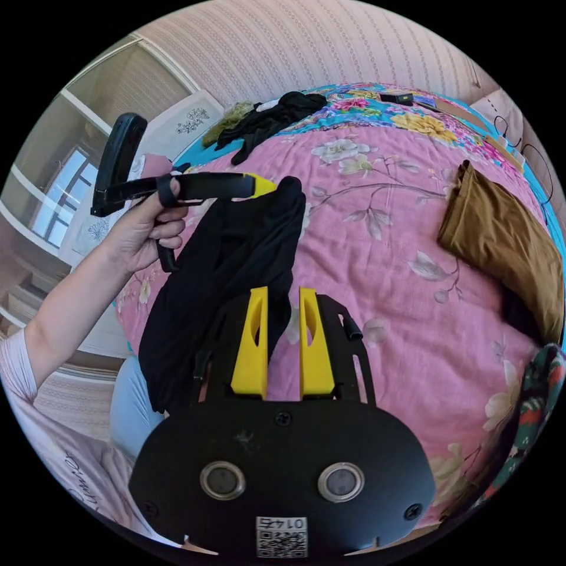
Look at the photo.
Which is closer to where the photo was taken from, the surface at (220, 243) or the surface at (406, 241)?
the surface at (406, 241)
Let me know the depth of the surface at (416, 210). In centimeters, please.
about 15 cm
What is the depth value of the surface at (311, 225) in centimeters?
about 20 cm
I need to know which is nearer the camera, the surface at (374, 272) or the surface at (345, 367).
the surface at (345, 367)
